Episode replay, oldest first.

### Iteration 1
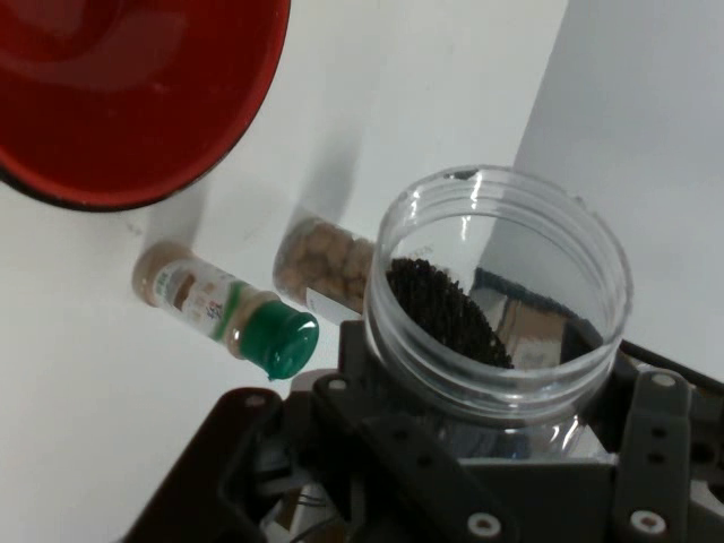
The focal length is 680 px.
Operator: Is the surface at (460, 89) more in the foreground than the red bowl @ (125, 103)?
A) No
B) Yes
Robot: A
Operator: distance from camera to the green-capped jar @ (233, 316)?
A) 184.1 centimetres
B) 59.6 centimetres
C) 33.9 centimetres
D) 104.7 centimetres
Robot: C
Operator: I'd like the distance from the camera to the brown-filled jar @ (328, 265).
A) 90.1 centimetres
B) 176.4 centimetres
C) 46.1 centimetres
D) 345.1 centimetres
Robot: C

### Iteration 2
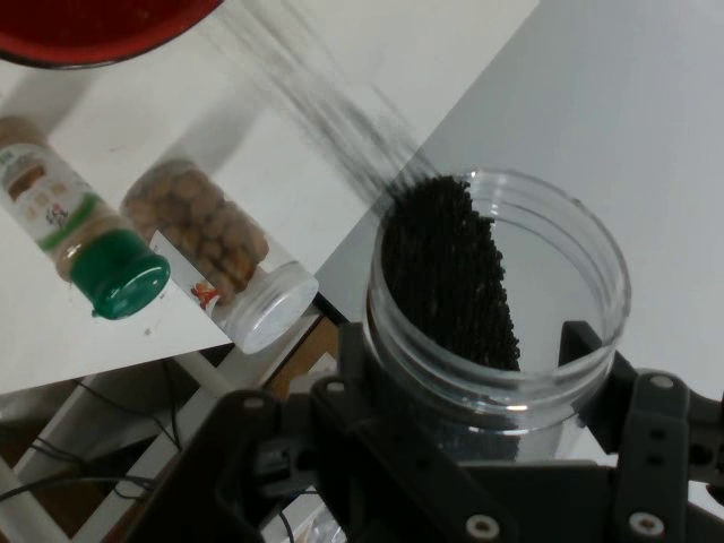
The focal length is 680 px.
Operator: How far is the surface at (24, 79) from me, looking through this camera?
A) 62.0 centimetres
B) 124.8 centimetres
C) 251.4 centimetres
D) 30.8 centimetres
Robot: D
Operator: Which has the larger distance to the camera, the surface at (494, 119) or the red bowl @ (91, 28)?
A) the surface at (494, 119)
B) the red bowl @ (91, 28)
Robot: A

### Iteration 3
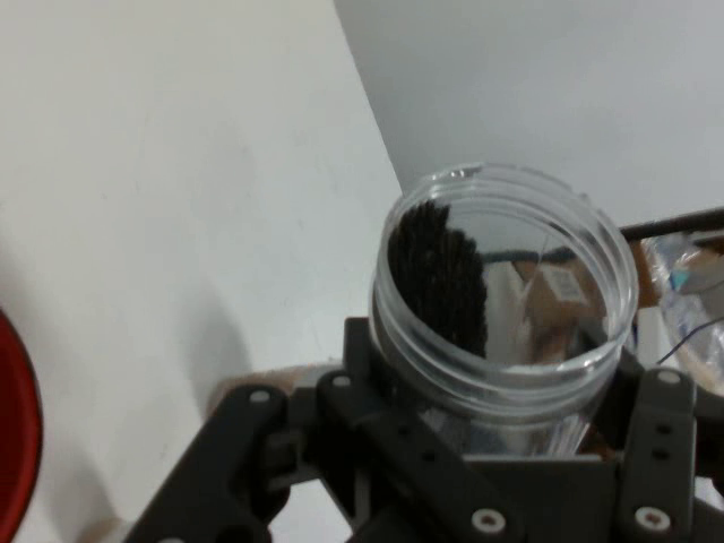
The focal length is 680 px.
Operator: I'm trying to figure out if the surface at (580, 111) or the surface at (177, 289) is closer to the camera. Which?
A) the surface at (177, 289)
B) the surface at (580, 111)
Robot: A
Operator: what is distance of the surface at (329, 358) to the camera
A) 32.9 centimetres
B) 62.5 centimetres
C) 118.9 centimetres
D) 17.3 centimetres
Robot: B
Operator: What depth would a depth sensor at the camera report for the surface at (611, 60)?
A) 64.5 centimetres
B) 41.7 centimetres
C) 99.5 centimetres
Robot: C
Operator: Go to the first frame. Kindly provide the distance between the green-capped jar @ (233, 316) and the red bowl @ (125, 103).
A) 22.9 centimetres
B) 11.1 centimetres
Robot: B
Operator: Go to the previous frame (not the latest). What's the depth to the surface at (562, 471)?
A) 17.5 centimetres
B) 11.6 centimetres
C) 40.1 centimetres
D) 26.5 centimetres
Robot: B
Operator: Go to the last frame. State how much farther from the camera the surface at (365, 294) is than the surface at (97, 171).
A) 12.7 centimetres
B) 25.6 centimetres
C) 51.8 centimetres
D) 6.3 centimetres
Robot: B
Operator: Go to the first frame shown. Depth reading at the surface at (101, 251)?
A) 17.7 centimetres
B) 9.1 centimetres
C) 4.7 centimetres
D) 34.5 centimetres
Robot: D
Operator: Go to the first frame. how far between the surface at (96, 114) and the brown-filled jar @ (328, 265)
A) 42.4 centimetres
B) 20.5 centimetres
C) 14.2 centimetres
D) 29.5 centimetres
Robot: B
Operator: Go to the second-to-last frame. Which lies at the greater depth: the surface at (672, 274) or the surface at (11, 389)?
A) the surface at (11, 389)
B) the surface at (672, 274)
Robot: B
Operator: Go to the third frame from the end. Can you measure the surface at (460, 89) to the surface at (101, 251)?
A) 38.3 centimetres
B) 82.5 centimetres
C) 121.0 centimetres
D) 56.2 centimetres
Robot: A
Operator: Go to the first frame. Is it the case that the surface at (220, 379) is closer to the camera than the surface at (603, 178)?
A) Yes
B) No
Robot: A
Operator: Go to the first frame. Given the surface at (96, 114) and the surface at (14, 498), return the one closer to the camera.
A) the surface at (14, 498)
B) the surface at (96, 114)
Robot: B
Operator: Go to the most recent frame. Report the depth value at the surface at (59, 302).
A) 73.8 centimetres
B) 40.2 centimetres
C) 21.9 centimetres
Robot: B
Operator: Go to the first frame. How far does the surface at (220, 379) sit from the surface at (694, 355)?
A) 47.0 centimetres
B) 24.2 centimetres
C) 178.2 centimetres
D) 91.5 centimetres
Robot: D
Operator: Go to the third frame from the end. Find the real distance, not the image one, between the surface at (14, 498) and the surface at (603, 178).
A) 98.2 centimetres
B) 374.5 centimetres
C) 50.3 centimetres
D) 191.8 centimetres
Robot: A
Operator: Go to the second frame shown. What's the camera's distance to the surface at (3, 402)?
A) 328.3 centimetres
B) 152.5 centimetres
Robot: B
